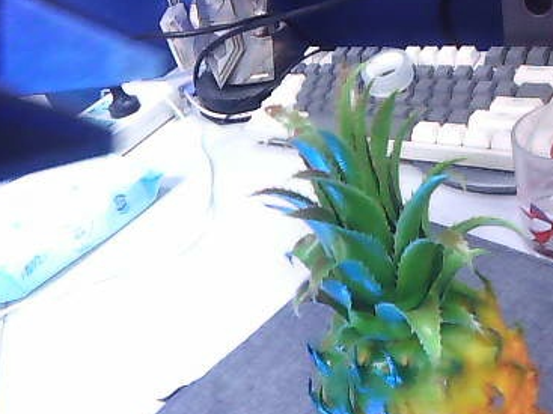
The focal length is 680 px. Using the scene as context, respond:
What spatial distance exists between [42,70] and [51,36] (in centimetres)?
1.5

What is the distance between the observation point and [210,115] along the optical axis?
818 mm

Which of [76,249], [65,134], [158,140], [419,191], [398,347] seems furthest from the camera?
[158,140]

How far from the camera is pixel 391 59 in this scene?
66.8 centimetres

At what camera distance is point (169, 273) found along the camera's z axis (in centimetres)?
59.9

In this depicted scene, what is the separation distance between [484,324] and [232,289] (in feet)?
0.99

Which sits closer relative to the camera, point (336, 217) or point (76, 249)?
point (336, 217)

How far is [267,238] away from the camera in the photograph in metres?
0.60

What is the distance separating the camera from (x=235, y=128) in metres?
0.80

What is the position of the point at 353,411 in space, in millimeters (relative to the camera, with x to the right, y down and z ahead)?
(32, 85, 281)

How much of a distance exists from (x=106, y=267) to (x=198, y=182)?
0.457 ft

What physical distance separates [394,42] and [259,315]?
0.39 metres

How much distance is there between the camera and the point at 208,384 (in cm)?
44.4

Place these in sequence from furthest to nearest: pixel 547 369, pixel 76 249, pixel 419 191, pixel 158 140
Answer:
pixel 158 140, pixel 76 249, pixel 547 369, pixel 419 191

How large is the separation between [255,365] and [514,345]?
0.659ft

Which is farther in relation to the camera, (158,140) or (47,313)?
(158,140)

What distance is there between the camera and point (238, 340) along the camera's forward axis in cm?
50.4

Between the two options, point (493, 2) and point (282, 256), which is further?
point (493, 2)

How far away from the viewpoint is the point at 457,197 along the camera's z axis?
57.5cm

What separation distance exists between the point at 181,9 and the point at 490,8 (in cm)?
45.1

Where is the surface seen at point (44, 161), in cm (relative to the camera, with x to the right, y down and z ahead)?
(-7.5, -1.4, 22.1)

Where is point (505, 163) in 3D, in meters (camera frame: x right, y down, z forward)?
(0.182, -0.034, 0.556)

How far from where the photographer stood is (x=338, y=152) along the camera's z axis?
0.802 feet
